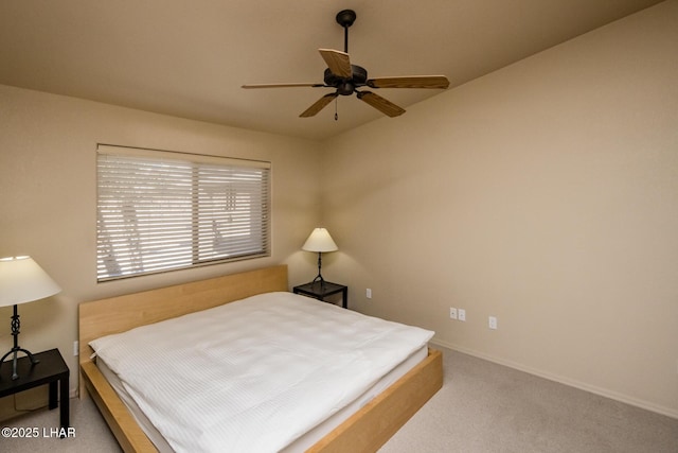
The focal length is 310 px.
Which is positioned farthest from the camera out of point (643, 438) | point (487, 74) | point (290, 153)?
point (290, 153)

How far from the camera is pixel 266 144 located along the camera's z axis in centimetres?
384

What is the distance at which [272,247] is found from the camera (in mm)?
3943

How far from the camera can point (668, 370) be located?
85.4 inches

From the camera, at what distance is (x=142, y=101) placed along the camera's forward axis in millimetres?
2641

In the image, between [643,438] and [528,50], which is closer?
[643,438]

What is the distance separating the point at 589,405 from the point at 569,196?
1.61 m

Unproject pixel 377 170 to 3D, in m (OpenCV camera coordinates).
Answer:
(0.49, -0.71, 3.87)

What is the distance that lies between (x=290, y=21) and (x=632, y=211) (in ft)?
9.11

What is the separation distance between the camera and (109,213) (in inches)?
106

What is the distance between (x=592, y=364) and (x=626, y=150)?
1.69 m

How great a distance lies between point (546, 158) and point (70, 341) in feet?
13.9

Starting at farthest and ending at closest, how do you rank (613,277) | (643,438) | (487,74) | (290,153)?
(290,153), (487,74), (613,277), (643,438)

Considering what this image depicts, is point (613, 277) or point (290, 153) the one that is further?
point (290, 153)

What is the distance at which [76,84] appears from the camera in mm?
2275

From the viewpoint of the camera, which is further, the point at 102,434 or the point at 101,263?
the point at 101,263

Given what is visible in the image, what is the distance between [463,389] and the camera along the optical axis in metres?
2.51

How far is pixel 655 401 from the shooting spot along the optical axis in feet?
7.28

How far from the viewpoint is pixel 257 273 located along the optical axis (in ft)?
11.9

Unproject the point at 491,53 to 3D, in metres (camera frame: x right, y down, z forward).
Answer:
(1.28, -1.46, 2.58)

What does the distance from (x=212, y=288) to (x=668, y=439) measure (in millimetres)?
3719

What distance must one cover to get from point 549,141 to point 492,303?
5.11ft

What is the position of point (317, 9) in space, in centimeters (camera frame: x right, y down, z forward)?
(-13, -133, 187)
